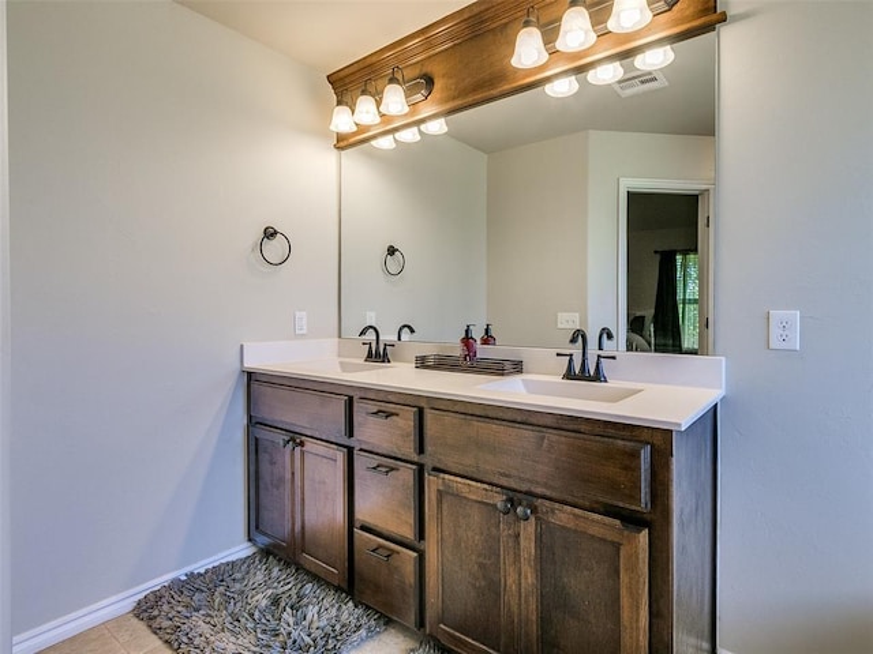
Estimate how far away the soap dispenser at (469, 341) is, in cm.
201.2
